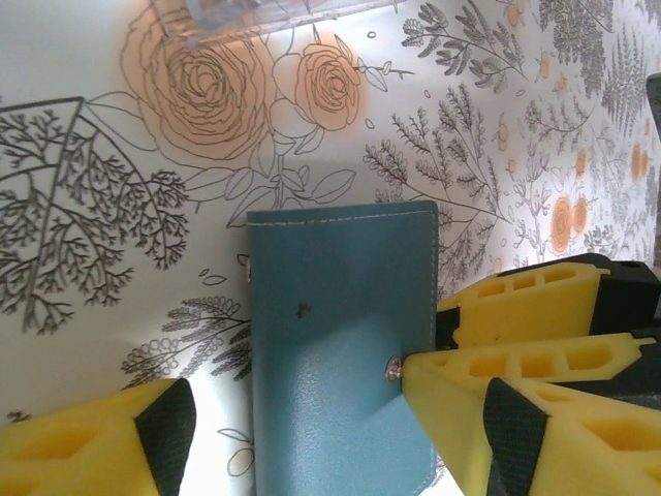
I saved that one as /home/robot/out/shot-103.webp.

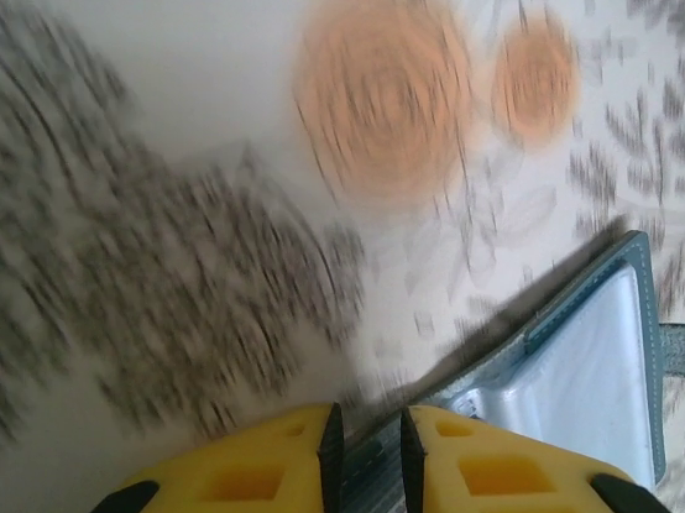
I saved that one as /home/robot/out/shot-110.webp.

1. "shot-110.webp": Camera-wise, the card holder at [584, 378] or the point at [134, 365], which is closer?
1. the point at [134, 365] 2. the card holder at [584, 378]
1. the point at [134, 365]
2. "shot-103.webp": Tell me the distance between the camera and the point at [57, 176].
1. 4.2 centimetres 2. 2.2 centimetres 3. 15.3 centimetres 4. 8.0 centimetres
4. 8.0 centimetres
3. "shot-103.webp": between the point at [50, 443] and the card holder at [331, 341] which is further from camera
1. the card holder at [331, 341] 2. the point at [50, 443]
1. the card holder at [331, 341]
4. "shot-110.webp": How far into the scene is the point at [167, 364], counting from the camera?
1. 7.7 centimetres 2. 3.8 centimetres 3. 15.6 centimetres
1. 7.7 centimetres
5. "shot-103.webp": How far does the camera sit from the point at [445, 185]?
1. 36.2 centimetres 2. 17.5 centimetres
2. 17.5 centimetres
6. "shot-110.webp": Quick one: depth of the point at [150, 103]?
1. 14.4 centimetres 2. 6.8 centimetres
2. 6.8 centimetres
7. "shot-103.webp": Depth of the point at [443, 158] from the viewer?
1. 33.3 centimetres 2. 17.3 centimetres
2. 17.3 centimetres
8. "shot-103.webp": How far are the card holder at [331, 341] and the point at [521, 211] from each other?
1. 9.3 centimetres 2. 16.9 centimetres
2. 16.9 centimetres
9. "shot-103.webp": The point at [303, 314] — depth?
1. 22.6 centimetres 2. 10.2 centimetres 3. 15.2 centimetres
2. 10.2 centimetres
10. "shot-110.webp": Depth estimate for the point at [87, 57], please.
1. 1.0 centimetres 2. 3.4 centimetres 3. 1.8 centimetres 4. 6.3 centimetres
4. 6.3 centimetres
